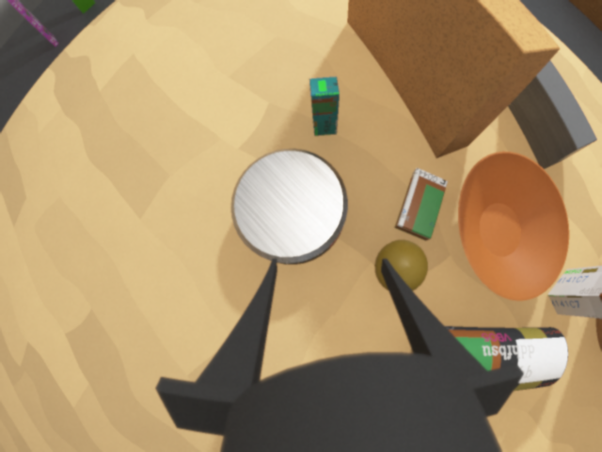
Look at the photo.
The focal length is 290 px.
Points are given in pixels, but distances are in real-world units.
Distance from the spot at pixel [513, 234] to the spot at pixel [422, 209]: 9.8 cm
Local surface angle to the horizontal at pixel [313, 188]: 0°
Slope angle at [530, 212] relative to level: 38°
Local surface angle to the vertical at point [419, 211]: 90°
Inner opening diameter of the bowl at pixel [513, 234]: 11.9 cm
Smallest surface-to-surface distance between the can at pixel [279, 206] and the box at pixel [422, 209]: 4.1 cm
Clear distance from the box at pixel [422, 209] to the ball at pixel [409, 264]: 1.1 cm
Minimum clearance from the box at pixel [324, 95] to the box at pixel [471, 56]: 6.9 cm
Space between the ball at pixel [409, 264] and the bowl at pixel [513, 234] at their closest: 2.8 cm
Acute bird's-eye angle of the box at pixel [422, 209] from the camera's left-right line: 67°
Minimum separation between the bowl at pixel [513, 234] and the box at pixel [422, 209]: 1.8 cm
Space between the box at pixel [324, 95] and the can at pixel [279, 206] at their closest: 2.8 cm
